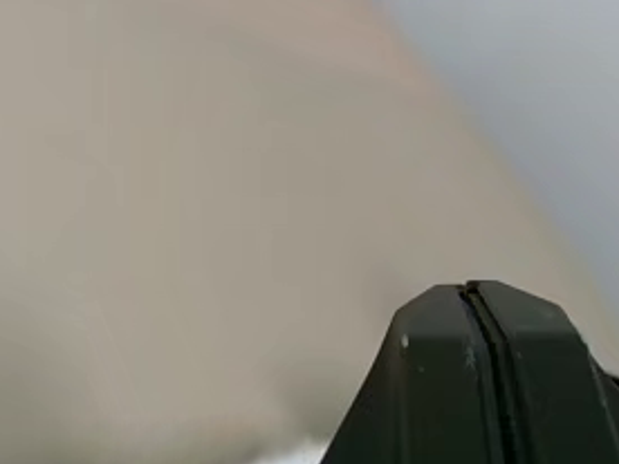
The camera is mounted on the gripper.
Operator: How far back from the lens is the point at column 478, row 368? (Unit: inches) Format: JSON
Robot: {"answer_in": 2.9}
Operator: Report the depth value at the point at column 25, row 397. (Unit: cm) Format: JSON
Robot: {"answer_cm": 23.6}
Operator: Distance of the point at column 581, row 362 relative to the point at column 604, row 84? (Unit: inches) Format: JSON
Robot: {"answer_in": 31.3}
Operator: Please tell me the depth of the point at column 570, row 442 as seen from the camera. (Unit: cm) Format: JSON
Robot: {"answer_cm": 6.5}
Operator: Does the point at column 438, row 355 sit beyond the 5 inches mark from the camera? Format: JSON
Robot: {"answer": false}
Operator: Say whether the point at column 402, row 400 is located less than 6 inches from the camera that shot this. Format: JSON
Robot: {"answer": true}
